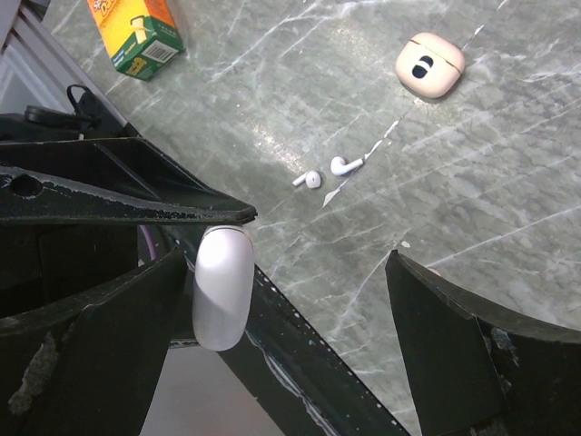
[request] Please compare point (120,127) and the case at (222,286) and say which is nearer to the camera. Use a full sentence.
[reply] Looking at point (120,127) and the case at (222,286), the camera sits closer to the case at (222,286).
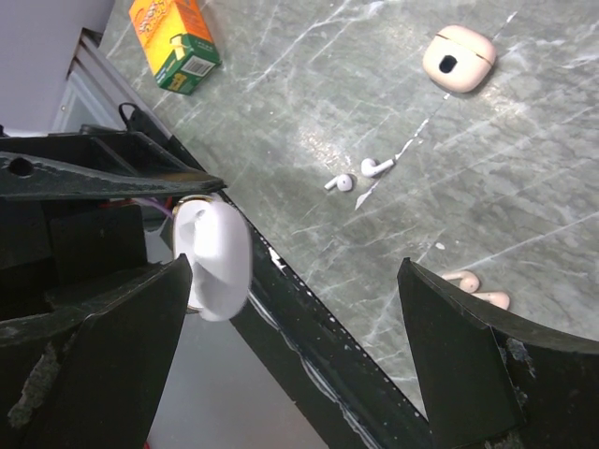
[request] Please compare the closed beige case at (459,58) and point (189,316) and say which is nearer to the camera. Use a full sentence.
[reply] Looking at the closed beige case at (459,58) and point (189,316), the camera sits closer to the closed beige case at (459,58).
